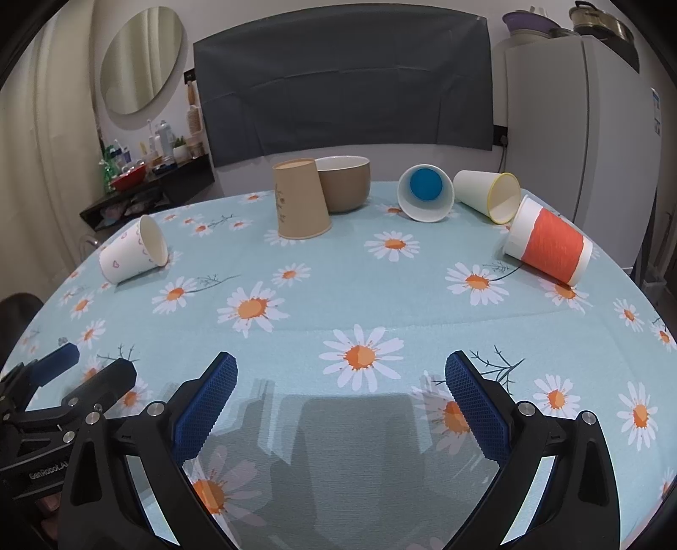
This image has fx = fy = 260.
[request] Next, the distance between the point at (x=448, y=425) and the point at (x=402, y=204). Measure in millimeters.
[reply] 275
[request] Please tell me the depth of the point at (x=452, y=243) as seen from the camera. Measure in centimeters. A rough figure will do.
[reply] 27
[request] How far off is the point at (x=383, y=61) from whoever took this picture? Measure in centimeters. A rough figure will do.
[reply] 66
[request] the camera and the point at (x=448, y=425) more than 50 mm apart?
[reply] yes
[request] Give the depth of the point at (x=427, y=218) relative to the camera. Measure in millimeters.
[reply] 321
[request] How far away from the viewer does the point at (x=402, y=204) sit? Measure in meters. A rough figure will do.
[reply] 0.32
